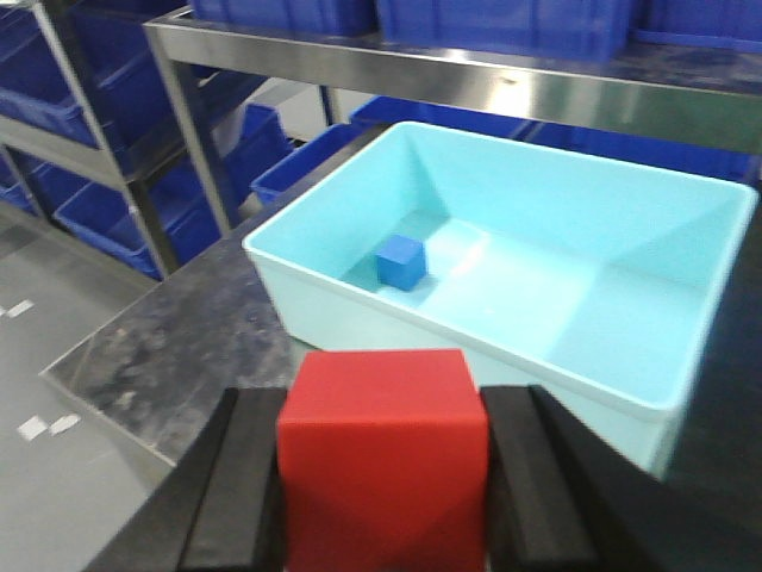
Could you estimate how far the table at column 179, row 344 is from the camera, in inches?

Around 20.8 inches

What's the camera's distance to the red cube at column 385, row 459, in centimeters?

Around 9.4 centimeters

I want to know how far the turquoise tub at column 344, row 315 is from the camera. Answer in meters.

Around 0.436 meters

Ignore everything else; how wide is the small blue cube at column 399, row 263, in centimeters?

Around 4.5 centimeters

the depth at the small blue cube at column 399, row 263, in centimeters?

Around 52.3 centimeters

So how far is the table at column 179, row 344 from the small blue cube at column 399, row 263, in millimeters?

Around 210 millimeters

